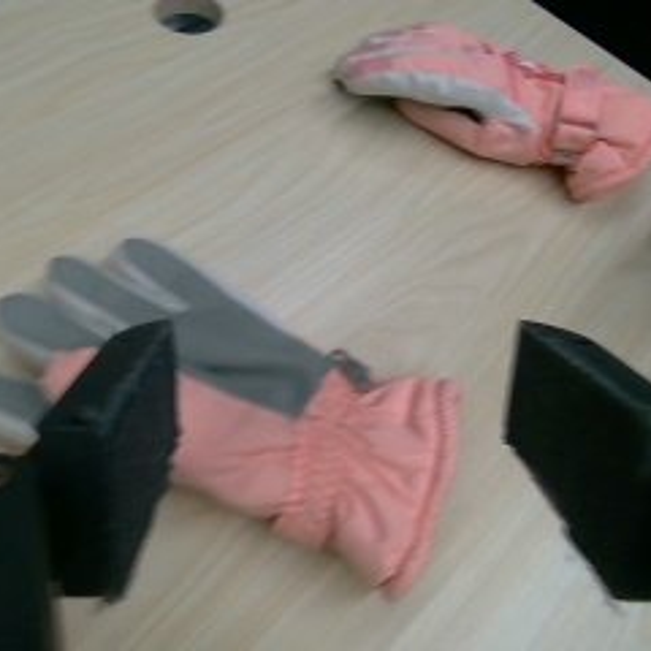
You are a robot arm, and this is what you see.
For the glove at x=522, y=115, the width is 66 mm.
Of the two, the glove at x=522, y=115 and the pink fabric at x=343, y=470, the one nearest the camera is the pink fabric.
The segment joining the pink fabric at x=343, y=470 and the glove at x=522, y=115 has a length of 254 mm.
